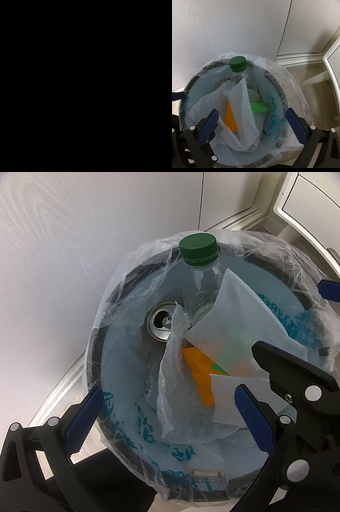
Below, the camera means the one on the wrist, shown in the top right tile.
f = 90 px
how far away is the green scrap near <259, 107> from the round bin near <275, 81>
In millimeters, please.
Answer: 79 millimeters
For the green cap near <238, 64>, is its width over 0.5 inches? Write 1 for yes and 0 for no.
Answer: 1
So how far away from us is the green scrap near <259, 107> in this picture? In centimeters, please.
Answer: 19.2 centimeters
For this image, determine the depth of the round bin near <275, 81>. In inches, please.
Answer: 5.6 inches
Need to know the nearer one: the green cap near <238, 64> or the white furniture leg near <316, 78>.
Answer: the green cap
